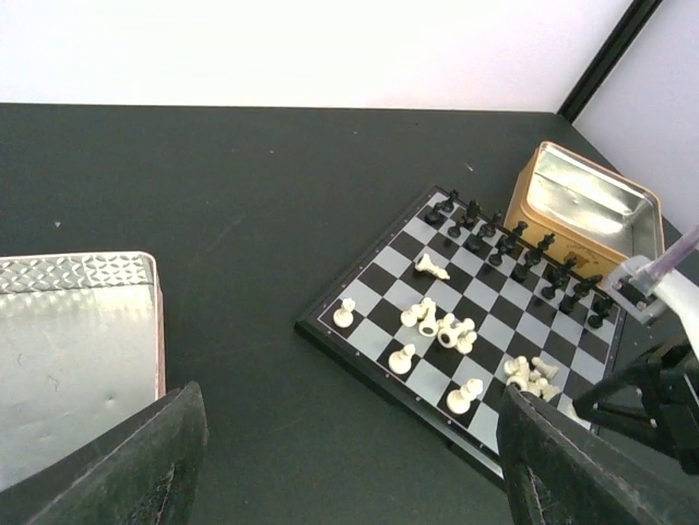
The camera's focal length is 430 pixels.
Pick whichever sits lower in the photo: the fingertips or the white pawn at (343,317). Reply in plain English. The fingertips are lower in the photo.
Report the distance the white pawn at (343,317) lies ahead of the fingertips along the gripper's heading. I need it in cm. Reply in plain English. About 25.7 centimeters, forward only.
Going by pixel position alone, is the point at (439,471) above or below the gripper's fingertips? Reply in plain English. In the image, the point at (439,471) is below the gripper's fingertips.
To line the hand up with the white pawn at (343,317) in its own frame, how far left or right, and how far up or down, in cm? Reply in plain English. It's 1.2 centimeters left and 13.9 centimeters down.
